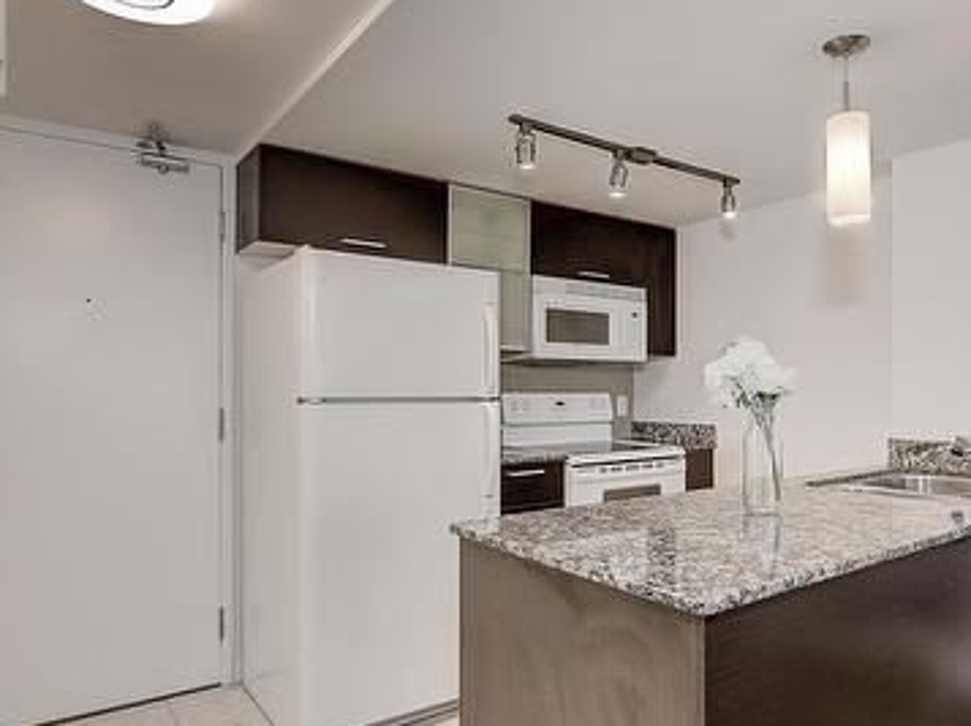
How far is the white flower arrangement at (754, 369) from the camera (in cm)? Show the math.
Opposite edges: (703, 373), (794, 373)
True span ≈ 22.3 cm
Apparent span = 794 - 703 = 91 px
Focal length ≈ 700 px
Distance from the camera = focal length · true span / apparent span = 700 · 22.3 / 91 = 171.5 cm
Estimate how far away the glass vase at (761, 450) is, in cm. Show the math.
Opposite edges: (761, 399), (760, 515)
True span ≈ 30.5 cm
Apparent span = √((761 - 760)² + (515 - 399)²) = 116 px
Distance from the camera = focal length · true span / apparent span = 700 · 30.5 / 116 = 184.1 cm
